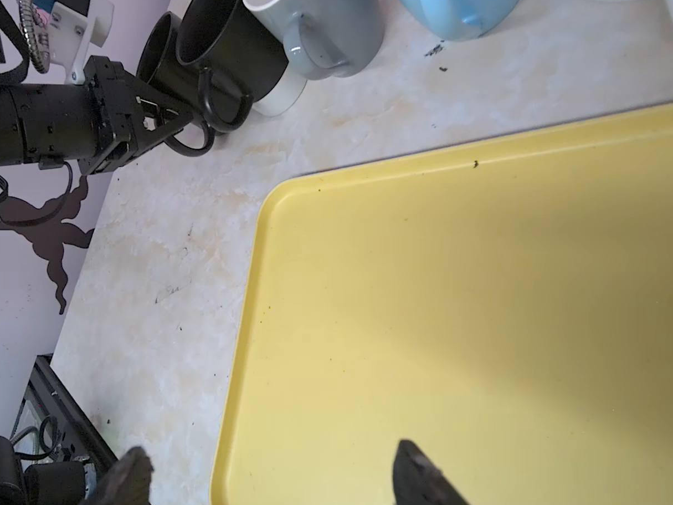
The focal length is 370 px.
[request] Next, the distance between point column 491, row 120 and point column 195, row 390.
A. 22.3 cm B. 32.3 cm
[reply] B
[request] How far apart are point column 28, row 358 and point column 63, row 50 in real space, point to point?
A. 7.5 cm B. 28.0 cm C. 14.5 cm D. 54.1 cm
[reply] D
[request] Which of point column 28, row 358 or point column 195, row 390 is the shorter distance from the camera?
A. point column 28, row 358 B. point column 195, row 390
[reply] B
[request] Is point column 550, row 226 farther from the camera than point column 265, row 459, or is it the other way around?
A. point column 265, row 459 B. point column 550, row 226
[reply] A
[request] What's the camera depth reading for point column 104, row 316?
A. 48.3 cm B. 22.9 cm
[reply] A
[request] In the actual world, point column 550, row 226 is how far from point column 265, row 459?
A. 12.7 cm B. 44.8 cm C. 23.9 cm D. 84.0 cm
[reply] C
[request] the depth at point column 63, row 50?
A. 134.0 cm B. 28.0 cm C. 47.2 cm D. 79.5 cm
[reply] B
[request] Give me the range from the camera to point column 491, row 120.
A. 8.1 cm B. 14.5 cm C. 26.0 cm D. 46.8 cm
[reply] C
